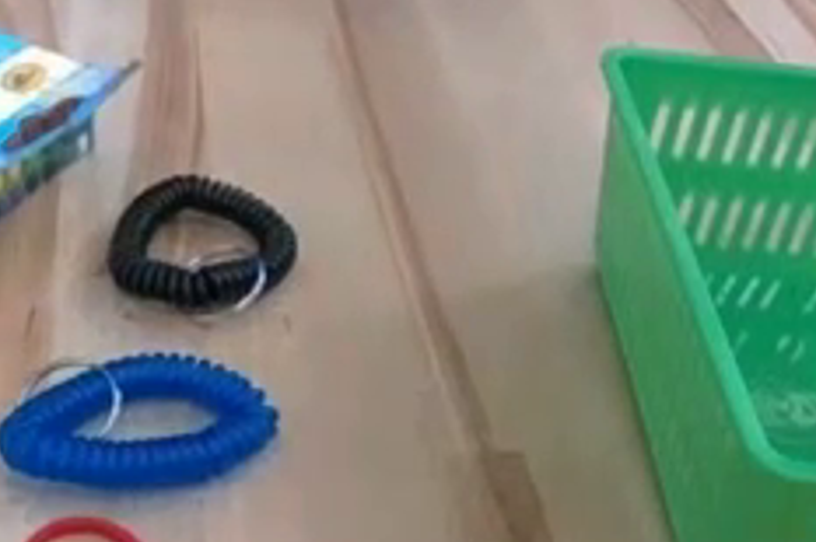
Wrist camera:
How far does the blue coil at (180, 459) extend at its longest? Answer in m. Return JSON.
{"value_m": 0.059}
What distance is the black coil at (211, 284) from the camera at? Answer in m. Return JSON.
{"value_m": 0.289}
